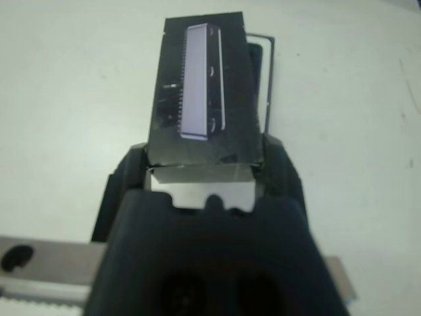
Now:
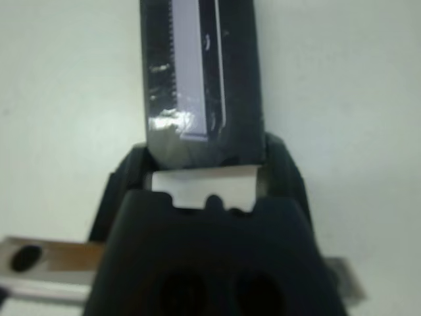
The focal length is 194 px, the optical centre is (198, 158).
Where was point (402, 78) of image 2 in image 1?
[352, 125]
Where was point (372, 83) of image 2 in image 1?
[333, 123]
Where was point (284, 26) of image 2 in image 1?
[287, 81]
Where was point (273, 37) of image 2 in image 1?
[280, 85]
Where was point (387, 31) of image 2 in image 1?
[348, 99]
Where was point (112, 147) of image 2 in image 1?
hidden
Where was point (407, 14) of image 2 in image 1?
[363, 93]
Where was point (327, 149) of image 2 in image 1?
[299, 152]
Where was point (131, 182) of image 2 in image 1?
on the gripper
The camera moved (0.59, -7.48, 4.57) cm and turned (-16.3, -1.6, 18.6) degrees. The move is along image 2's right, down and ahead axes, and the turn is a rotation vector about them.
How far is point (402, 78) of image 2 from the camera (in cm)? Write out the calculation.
In image 1: (352, 125)
Lens distortion: too large to triangulate
Depth ≈ 10.4 cm
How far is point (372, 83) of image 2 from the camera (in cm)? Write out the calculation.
In image 1: (333, 123)
Lens distortion: small
Without the rotation = (333, 123) rotated by (16.3, 1.6, -18.6) degrees = (330, 9)
Disparity in y = 9 - 83 = -74 px
Pixels from centre = 9 - 158 = -149 px
Depth = (focal length × move down - pixels from centre × move ahead) / disparity = (194 × (-7.48) - (-149) × 4.57) / (-74) = (-1451.12 - (-680.93)) / (-74) = -770.19 / (-74) = 10.4 cm
